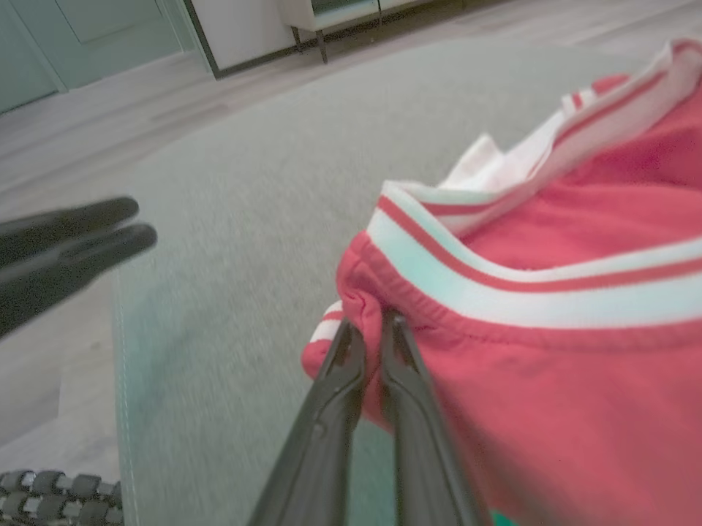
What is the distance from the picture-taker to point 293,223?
0.216 m

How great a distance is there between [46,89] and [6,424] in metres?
3.101

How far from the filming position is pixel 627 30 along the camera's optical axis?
56.31 inches

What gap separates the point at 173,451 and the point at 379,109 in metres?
0.273

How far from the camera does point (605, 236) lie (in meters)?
0.127

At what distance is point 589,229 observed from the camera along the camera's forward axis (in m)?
0.132

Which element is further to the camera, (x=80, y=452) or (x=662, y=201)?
(x=80, y=452)

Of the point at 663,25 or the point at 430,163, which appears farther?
the point at 663,25

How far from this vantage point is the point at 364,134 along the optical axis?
0.272 m

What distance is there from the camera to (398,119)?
0.276 metres

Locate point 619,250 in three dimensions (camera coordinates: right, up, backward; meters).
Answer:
(0.094, 0.005, -0.122)

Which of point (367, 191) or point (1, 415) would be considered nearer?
point (367, 191)

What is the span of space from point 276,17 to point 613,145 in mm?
2183

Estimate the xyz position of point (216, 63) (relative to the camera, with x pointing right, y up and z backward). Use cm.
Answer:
(-68.9, 102.9, -196.5)

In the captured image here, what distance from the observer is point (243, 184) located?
0.887 ft

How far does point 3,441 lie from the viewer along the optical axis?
1.949 ft

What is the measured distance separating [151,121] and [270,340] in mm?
2020
